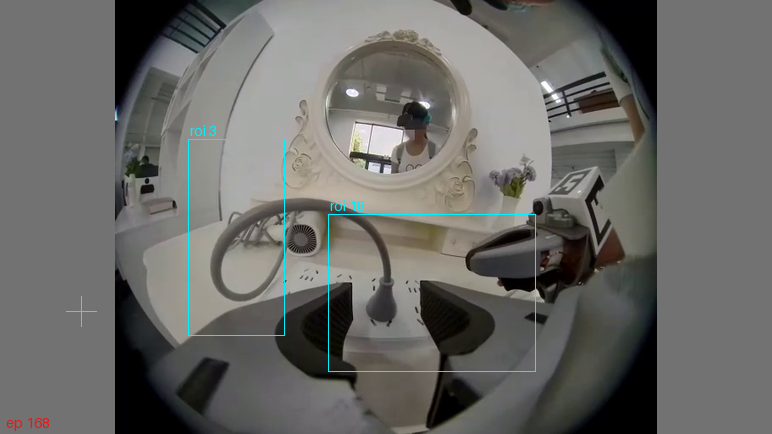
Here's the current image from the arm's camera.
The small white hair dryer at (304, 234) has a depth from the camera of 0.198 metres.
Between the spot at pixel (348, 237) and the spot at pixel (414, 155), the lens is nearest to the spot at pixel (348, 237).
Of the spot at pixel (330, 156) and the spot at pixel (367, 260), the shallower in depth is the spot at pixel (367, 260).
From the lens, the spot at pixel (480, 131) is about 0.358 metres away.
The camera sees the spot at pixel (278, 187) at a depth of 0.358 metres.
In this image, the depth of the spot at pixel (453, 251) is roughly 0.310 metres.
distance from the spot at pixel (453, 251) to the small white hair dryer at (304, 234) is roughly 0.345 metres
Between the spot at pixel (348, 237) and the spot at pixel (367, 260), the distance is 0.122 metres.
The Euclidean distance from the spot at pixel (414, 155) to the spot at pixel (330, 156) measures 0.268 metres.
